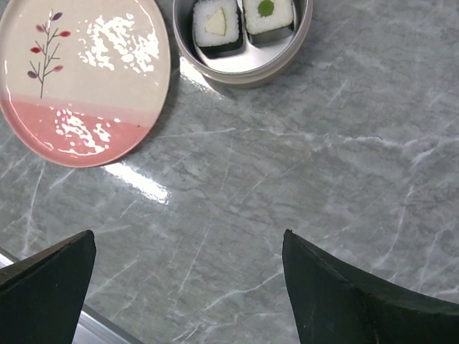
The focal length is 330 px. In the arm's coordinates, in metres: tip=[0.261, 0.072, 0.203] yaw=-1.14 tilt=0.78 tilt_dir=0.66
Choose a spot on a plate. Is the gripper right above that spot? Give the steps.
Plate: at (81, 68)
Spot straight below the gripper: (237, 194)
Gap right in the picture ~ -0.166 m
Gap up in the picture ~ 0.132 m
Picture right, in the arm's axes = (cos(yaw), sin(yaw)) = (cos(-1.14), sin(-1.14)) = (0.418, -0.909)
Picture up, in the arm's axes = (-sin(yaw), cos(yaw)) = (0.909, 0.418)
Move = gap right * picture right + gap up * picture up = -0.166 * (0.418, -0.909) + 0.132 * (0.909, 0.418) = (0.051, 0.206) m
Target = tip + move = (0.261, 0.072) + (0.051, 0.206) = (0.312, 0.278) m
Length of the move = sqrt(0.051**2 + 0.206**2) = 0.212 m
Lined up (within 0.02 m)? 0.212 >= 0.02, so no
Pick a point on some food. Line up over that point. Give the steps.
Food: at (217, 17)
Spot straight below the gripper: (237, 194)
Gap right in the picture ~ -0.016 m
Gap up in the picture ~ 0.162 m
Picture right, in the arm's axes = (cos(yaw), sin(yaw)) = (cos(-1.14), sin(-1.14)) = (0.418, -0.909)
Picture up, in the arm's axes = (-sin(yaw), cos(yaw)) = (0.909, 0.418)
Move = gap right * picture right + gap up * picture up = -0.016 * (0.418, -0.909) + 0.162 * (0.909, 0.418) = (0.141, 0.082) m
Target = tip + move = (0.261, 0.072) + (0.141, 0.082) = (0.402, 0.154) m
Length of the move = sqrt(0.141**2 + 0.082**2) = 0.163 m
Lined up already (within 0.02 m)? 0.163 >= 0.02, so no
